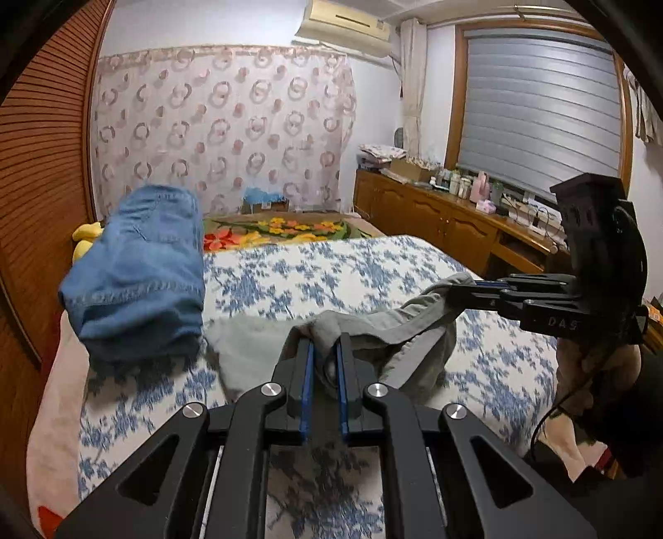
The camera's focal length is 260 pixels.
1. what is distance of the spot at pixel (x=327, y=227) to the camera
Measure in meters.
1.373m
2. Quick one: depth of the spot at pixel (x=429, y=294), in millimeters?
181mm
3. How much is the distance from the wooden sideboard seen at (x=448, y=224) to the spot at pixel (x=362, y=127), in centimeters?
127.9cm
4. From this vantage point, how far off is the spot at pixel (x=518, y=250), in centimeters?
111.7cm
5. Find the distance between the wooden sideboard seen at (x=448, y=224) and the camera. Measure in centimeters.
149.4cm
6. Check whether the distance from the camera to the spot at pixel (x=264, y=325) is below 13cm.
Nope
